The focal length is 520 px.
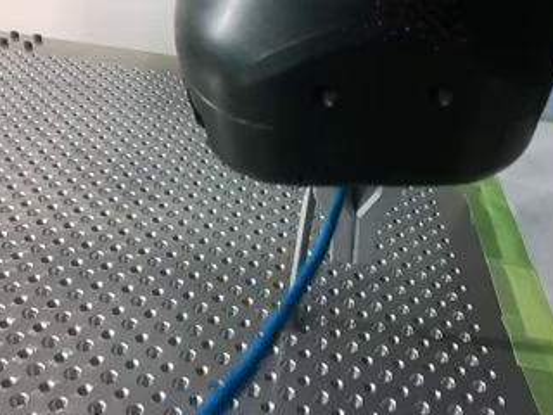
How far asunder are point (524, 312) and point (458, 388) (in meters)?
0.101

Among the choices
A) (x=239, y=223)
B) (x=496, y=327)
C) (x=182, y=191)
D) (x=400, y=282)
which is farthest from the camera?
(x=182, y=191)

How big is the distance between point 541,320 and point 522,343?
0.112 feet

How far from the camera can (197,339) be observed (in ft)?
1.073

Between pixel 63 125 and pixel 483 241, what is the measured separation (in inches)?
16.24

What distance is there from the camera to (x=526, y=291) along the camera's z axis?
39.8 centimetres

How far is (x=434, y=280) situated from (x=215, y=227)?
0.177 meters

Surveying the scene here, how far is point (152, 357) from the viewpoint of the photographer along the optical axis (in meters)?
0.318

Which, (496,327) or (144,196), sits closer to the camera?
(496,327)

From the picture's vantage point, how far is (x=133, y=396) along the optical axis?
0.291 m

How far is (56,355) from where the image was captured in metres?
0.309

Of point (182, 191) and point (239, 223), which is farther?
point (182, 191)

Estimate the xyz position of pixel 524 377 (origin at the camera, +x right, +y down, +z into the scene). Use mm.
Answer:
(159, 110, 326)

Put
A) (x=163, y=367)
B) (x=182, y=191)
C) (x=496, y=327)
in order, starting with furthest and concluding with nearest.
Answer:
(x=182, y=191) > (x=496, y=327) > (x=163, y=367)

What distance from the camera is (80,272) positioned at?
0.367 m

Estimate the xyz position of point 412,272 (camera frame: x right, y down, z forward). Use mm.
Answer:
(106, 50, 402)

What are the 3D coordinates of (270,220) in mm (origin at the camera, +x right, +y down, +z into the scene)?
(-5, 11, 439)

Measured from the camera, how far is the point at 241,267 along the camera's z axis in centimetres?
38.7

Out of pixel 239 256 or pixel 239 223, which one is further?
pixel 239 223

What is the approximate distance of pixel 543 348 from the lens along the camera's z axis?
0.349 metres

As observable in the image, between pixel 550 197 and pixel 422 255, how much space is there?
0.208m

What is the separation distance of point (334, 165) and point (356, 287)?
0.305 meters

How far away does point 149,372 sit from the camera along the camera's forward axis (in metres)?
0.305
